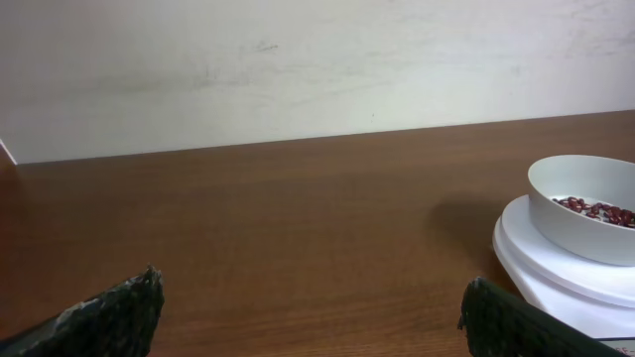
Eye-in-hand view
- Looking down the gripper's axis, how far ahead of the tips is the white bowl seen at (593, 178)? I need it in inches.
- 8.5 inches
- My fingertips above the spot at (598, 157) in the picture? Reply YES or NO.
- NO
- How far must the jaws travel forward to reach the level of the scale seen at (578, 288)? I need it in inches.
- 4.6 inches
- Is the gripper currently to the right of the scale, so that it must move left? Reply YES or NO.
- NO
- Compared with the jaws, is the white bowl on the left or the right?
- right
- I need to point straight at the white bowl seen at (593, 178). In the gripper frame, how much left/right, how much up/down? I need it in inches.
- right by 10.9 inches / down by 2.7 inches
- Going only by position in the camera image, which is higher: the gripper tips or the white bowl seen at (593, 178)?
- the white bowl seen at (593, 178)
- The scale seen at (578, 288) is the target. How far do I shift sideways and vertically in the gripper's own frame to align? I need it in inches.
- right by 8.0 inches / down by 4.5 inches
